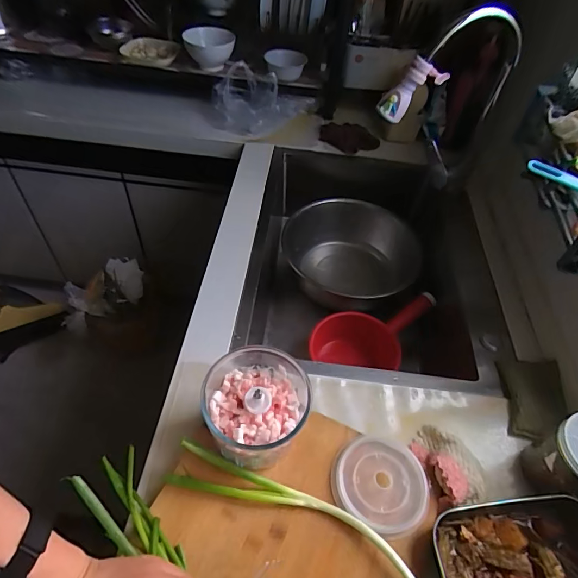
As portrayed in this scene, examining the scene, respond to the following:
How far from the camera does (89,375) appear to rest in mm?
1440

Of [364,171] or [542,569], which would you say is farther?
[364,171]

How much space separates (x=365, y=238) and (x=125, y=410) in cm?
97.7

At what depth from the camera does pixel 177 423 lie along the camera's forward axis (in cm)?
52.4

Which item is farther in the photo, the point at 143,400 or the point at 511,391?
the point at 143,400

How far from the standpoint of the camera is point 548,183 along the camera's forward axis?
1.973ft

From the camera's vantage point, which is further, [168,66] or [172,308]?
[172,308]

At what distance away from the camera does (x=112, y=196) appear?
1225 mm

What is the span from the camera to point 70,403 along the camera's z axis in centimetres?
137.6

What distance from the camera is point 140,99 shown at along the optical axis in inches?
42.56

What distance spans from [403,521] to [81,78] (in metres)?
1.25

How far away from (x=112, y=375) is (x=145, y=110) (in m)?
0.90

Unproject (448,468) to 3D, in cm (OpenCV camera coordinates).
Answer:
(18.9, 21.3, 48.1)

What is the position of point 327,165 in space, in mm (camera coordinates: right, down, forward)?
(97, -309, 1013)

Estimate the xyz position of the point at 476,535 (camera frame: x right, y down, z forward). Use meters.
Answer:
(0.211, 0.277, 0.455)

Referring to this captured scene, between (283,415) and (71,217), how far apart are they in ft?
3.79

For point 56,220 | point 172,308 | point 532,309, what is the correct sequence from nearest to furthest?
point 532,309 → point 56,220 → point 172,308

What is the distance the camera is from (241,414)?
1.464 feet

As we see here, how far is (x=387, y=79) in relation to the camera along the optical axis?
1093 millimetres

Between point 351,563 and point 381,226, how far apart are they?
74.3cm

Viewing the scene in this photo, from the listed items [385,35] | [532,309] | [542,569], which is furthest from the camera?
[385,35]

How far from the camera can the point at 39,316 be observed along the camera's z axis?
1472mm

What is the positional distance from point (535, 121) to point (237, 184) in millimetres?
708
